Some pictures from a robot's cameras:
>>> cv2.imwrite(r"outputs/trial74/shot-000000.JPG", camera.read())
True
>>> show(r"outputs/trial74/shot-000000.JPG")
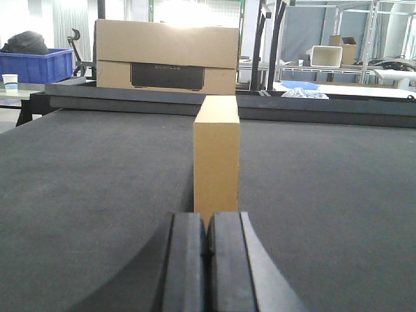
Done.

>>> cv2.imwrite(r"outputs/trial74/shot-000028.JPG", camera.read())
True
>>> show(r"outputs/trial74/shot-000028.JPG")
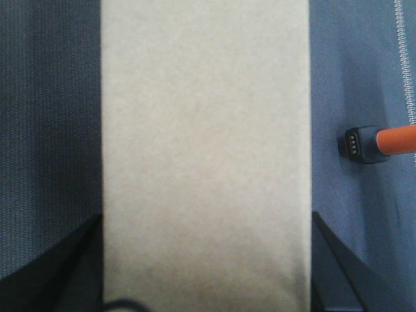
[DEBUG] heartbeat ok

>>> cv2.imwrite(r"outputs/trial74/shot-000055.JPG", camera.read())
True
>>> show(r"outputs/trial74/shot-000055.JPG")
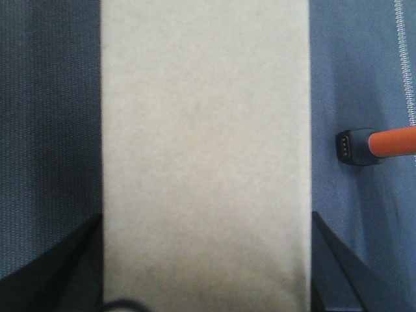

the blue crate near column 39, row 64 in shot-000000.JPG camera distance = 158.9 cm.
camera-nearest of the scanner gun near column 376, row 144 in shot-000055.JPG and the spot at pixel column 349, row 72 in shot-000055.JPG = The scanner gun near column 376, row 144 in shot-000055.JPG.
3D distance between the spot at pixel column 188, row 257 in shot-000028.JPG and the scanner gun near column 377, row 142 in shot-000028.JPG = 29.1 cm.
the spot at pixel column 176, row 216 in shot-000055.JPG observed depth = 7.2 cm.
